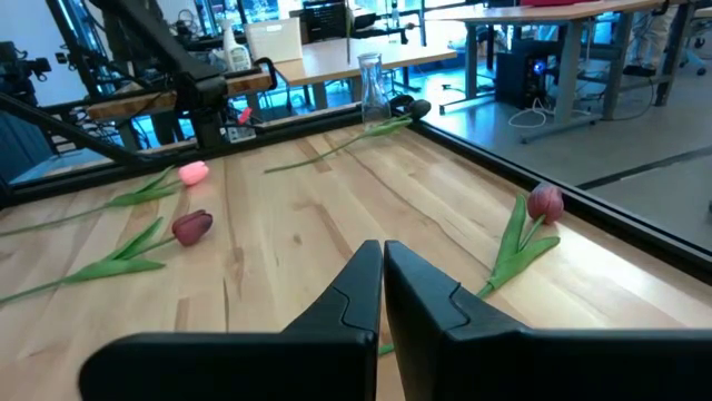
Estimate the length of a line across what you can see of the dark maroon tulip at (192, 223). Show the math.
Physical size ≈ 4.5 cm
Opposite edges: (177, 240), (205, 211)
Apparent size = √((205 - 177)² + (240 - 211)²) = 40 px
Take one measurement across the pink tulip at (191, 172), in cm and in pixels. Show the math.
Physical size ≈ 4.5 cm
Opposite edges: (182, 178), (207, 165)
Apparent size = √((207 - 182)² + (178 - 165)²) = 28 px
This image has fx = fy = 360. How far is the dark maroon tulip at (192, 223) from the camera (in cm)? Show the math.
Distance = focal length · physical size / apparent size = 360 · 4.5 / 40 = 40.5 cm
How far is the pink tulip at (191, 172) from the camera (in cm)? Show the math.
Distance = focal length · physical size / apparent size = 360 · 4.5 / 28 = 57.9 cm
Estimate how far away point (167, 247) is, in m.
0.431
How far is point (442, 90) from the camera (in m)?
4.134
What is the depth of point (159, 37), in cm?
64.8
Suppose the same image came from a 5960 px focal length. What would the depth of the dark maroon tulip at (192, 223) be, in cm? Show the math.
Distance = focal length · physical size / apparent size = 5960 · 4.5 / 40 = 670.5 cm
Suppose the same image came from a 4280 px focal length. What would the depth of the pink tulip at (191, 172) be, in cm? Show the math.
Distance = focal length · physical size / apparent size = 4280 · 4.5 / 28 = 687.9 cm
